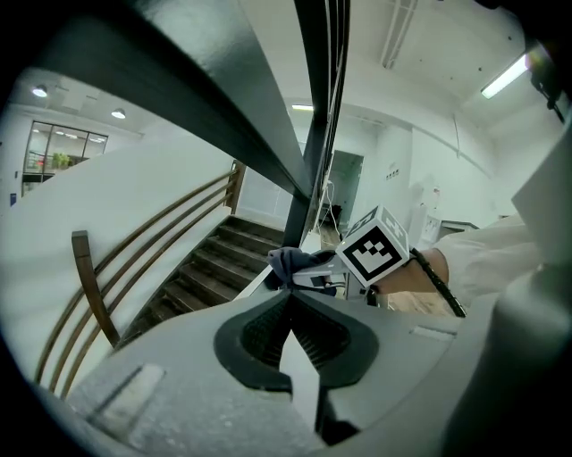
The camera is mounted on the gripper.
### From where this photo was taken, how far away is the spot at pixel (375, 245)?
15.4 cm

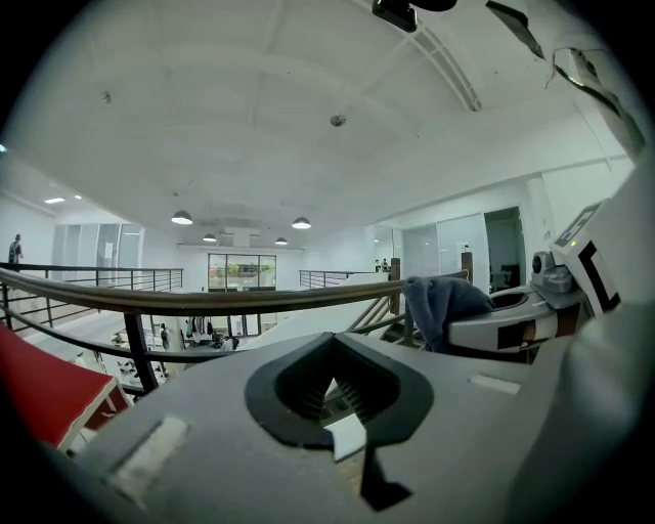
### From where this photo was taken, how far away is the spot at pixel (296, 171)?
364.4 cm

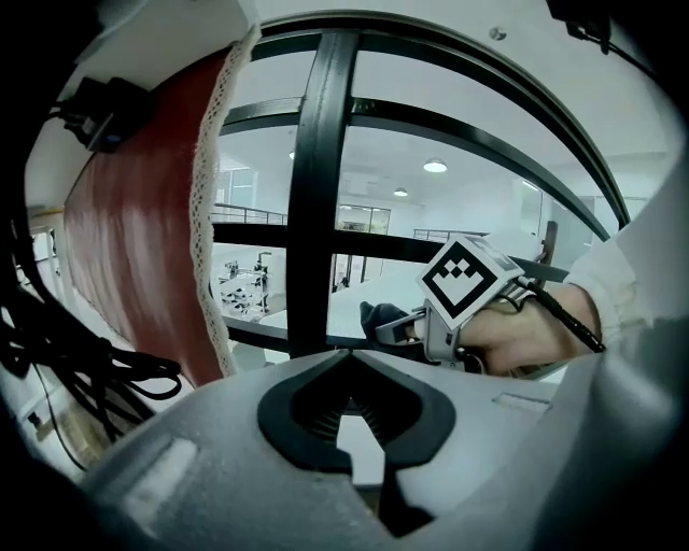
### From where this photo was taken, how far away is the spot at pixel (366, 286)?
181.1 cm

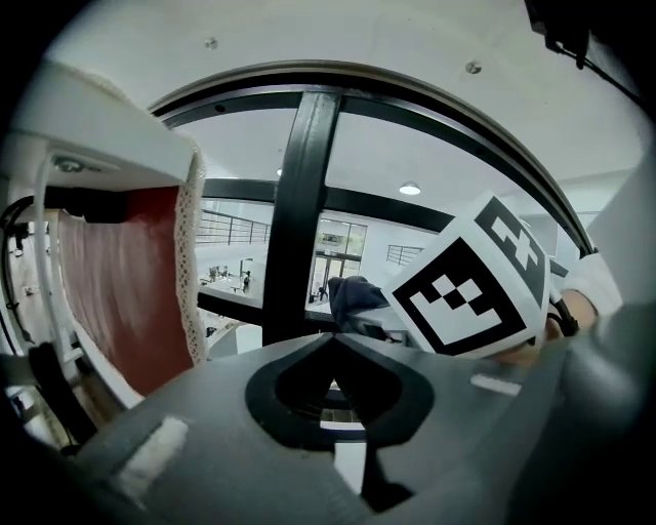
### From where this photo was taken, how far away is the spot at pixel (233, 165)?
337.5 cm

